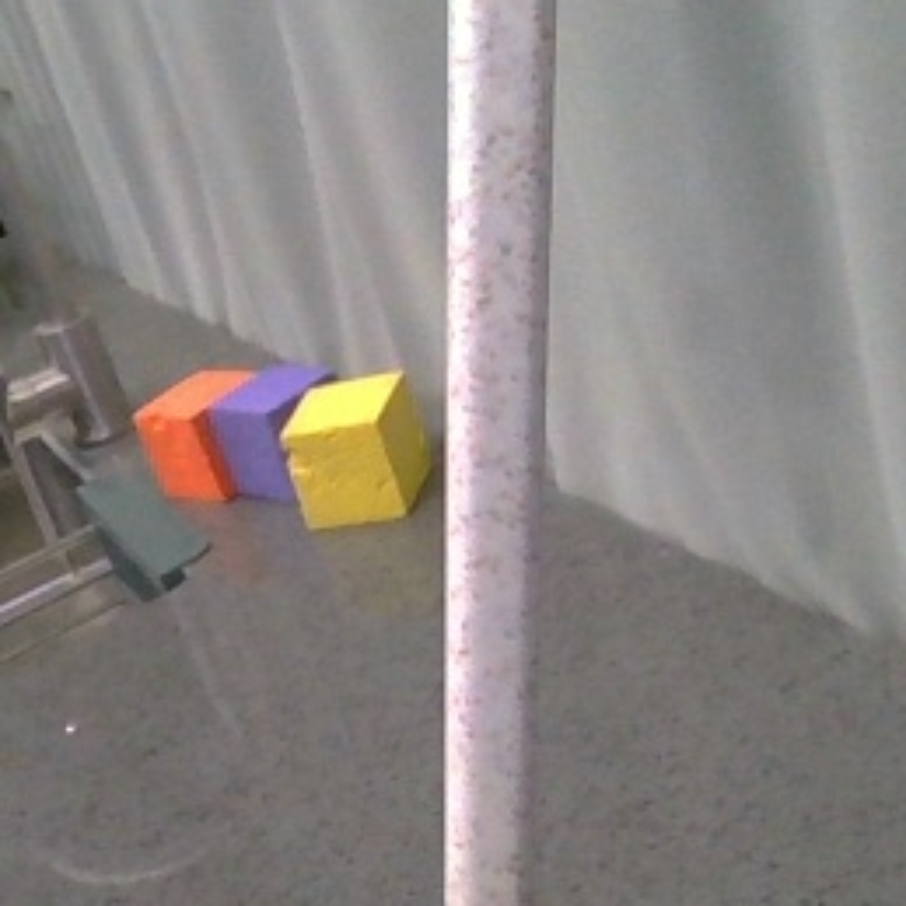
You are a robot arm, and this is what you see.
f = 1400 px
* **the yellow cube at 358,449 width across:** 7.4 centimeters
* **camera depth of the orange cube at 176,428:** 82.3 centimeters
